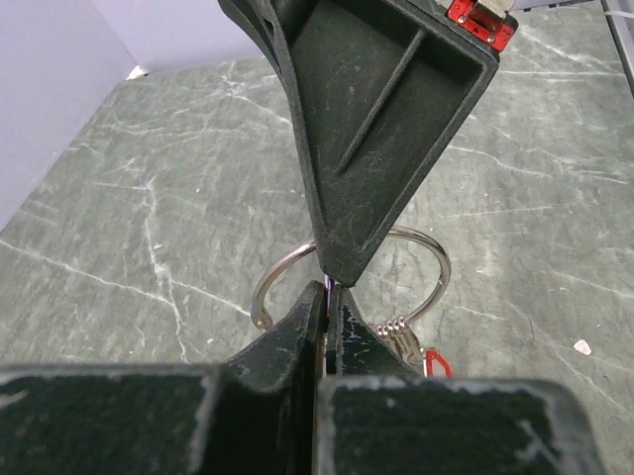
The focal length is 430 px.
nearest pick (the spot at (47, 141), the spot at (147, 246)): The spot at (147, 246)
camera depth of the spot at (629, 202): 0.305 m
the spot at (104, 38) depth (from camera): 0.711 m
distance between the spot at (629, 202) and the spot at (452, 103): 0.264 m
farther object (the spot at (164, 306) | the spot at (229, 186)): The spot at (229, 186)
